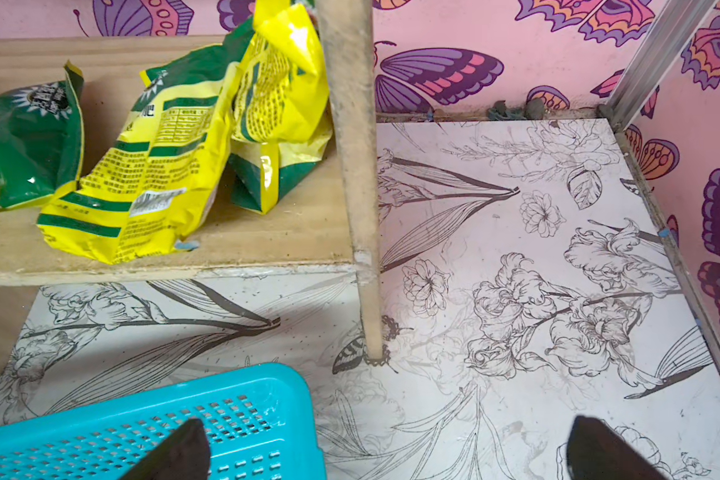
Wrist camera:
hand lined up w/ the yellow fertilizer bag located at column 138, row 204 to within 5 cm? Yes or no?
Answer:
No.
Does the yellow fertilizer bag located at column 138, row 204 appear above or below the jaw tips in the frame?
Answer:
In the frame, the yellow fertilizer bag located at column 138, row 204 is above the jaw tips.
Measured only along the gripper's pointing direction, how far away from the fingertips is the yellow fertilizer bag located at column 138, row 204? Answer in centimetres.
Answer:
Ignoring sideways offset, the yellow fertilizer bag located at column 138, row 204 is ahead of the fingertips along the gripper's pointing direction by 11.3 cm.
